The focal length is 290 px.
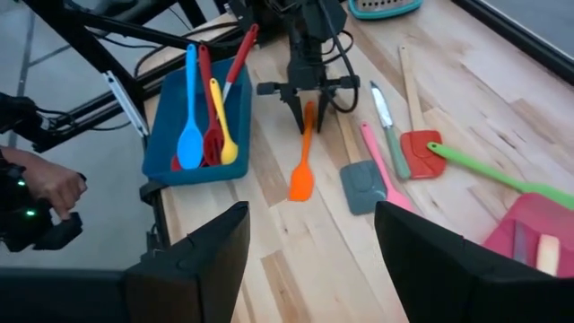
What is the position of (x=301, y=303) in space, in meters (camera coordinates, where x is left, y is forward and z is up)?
(-0.021, 0.414, -0.202)

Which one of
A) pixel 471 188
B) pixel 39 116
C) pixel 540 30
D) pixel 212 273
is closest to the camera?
pixel 212 273

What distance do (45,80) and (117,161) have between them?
138.1 centimetres

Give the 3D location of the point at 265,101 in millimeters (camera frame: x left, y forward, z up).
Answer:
(46, 612, 128)

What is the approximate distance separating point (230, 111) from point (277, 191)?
201mm

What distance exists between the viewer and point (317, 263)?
43.6 centimetres

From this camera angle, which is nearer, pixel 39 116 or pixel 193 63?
pixel 193 63

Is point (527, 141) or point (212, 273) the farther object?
point (527, 141)

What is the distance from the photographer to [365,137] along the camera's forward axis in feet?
1.681

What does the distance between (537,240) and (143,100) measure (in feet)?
2.598

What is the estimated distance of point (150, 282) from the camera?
42 mm

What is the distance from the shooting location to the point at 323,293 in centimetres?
41.4

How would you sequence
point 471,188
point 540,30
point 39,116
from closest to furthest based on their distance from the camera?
1. point 471,188
2. point 540,30
3. point 39,116

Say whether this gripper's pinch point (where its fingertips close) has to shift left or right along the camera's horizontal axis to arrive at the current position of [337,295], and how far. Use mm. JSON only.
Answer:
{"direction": "right", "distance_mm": 61}

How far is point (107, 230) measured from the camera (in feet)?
5.091

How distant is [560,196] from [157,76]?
81.2cm

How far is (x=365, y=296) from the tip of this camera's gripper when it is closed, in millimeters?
349

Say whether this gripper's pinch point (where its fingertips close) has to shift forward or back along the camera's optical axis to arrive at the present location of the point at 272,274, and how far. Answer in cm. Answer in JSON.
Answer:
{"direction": "forward", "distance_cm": 33.5}

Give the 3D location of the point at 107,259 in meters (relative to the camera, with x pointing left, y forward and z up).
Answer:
(0.918, 1.468, -0.496)

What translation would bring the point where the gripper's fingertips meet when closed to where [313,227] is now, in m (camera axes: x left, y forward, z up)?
(-0.032, 0.354, -0.085)

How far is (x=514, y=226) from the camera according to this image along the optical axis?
0.394m

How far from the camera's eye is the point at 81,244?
1.549 meters

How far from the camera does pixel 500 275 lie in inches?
2.23

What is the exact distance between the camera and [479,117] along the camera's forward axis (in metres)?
0.483

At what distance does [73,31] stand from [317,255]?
594 millimetres

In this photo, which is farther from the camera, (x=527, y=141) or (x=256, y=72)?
(x=256, y=72)

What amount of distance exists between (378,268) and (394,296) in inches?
1.56
